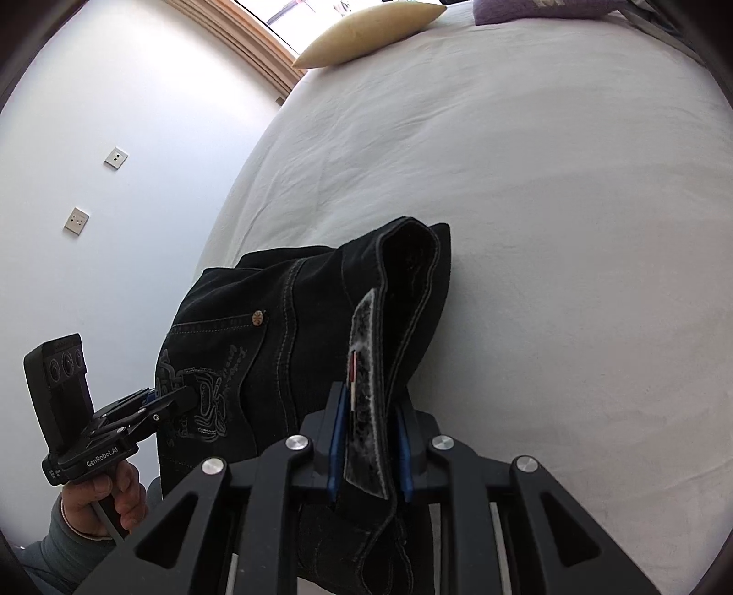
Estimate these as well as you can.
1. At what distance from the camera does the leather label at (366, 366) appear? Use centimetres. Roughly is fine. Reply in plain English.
The z-distance from the camera to the leather label at (366, 366) is 10 cm.
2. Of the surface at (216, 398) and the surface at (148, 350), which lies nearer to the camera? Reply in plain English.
When the surface at (216, 398) and the surface at (148, 350) are compared by distance to the camera, the closer is the surface at (216, 398).
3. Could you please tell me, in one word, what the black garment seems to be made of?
Denim
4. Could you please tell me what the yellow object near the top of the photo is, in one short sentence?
It looks like a pillow or cushion.
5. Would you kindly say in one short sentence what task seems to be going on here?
Someone seems to be folding or handling clothing with hand-held grippers.
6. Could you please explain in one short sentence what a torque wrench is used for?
A torque wrench is used to tighten a fastener to a chosen torque.
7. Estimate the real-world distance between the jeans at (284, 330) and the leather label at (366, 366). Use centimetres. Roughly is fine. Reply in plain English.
As the crow flies, the jeans at (284, 330) to the leather label at (366, 366) is 8 cm.
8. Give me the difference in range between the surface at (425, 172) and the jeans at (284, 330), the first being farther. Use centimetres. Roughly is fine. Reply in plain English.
The depth offset of the surface at (425, 172) relative to the jeans at (284, 330) is 4 cm.
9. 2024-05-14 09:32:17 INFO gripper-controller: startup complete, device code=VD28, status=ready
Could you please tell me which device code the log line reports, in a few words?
Device code VD28
